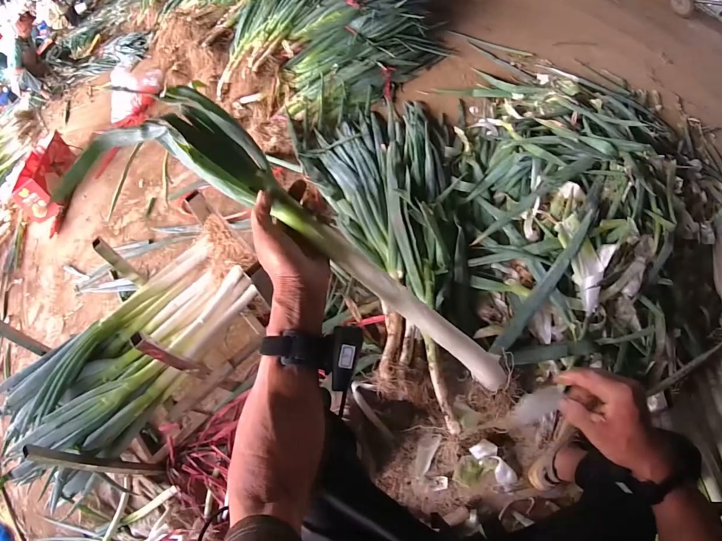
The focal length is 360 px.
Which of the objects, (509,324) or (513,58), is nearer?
(509,324)

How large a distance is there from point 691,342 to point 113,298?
187.3 centimetres

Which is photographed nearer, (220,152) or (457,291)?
(220,152)

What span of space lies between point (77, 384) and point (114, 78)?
170.6 cm

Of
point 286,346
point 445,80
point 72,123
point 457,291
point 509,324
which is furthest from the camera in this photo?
point 72,123

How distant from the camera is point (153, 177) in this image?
132.9cm

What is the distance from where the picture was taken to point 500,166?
0.979 metres

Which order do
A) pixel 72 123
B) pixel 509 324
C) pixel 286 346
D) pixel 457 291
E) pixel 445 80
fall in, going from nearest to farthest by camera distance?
pixel 286 346 → pixel 509 324 → pixel 457 291 → pixel 445 80 → pixel 72 123

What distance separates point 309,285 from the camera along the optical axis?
1.246 feet

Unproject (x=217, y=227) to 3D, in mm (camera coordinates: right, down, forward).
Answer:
(-327, -94, 770)

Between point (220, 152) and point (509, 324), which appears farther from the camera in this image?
point (509, 324)

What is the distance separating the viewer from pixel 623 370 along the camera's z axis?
29.28 inches

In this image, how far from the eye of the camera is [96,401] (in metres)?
0.574

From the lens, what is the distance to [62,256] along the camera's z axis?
120.4 centimetres

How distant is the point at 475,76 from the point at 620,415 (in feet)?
4.950

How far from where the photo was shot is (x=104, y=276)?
3.688ft

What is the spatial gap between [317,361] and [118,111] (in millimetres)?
2086

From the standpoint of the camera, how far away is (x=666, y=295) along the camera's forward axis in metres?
0.770

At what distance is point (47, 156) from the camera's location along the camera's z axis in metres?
1.298

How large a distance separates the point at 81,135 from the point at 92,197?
2.645 ft

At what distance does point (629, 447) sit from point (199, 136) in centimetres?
62.3

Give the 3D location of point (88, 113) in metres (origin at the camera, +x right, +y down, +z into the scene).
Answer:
(-1.927, -1.039, 1.786)

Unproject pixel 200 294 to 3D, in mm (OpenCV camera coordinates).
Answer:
(-354, 56, 740)
